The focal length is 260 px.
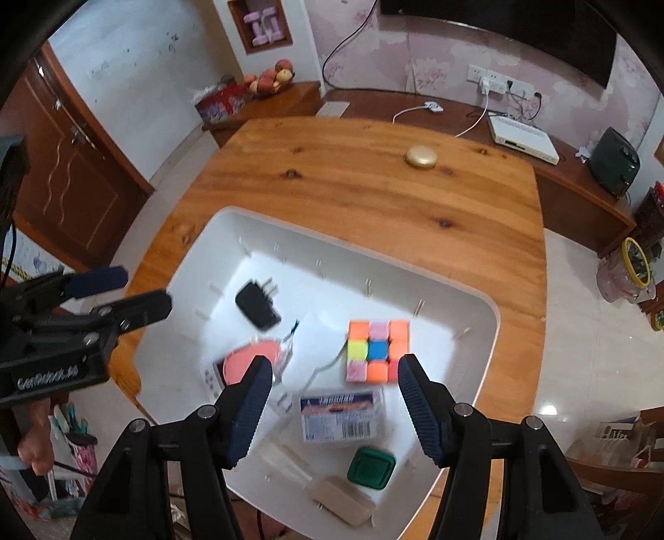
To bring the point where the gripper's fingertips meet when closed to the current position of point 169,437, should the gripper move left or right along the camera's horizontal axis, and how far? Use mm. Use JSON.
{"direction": "left", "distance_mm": 56}

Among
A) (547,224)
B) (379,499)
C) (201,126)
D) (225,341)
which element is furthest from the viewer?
(201,126)

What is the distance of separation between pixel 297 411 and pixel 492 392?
203mm

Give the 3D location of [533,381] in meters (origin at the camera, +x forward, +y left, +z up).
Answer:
(0.216, -0.225, -0.101)

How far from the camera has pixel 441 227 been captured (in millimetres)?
306

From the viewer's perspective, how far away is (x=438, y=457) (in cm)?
6.3

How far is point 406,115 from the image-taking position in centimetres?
86.0

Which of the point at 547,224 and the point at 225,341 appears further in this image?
the point at 547,224

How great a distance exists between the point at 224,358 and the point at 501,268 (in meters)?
0.342

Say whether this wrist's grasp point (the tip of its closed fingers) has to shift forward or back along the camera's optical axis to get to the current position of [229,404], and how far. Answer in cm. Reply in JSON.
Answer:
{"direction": "back", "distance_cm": 5.0}

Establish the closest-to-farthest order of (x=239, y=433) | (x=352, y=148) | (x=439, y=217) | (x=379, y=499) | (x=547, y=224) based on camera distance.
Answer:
(x=239, y=433) < (x=379, y=499) < (x=439, y=217) < (x=352, y=148) < (x=547, y=224)

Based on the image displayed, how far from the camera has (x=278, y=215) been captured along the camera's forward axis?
351mm

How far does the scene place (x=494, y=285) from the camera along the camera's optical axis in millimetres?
267

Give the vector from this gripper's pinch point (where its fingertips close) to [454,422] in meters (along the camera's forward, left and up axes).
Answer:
(-0.059, -0.038, -0.006)

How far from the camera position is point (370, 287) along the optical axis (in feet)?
0.865

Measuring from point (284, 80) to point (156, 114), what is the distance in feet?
4.361

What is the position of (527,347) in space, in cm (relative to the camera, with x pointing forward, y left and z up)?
(23.2, -22.3, -6.3)

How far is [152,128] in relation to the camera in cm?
129.5

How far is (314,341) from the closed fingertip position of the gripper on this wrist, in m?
0.125

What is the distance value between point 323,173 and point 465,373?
0.339m

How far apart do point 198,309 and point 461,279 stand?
31.6 cm

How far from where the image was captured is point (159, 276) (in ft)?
1.150

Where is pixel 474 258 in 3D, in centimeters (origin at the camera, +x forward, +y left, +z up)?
(28.3, -17.2, 4.3)

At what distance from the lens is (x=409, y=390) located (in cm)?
9.9

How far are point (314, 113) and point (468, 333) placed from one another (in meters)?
1.153

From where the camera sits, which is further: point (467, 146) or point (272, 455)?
point (467, 146)

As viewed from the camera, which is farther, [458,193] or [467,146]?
[467,146]
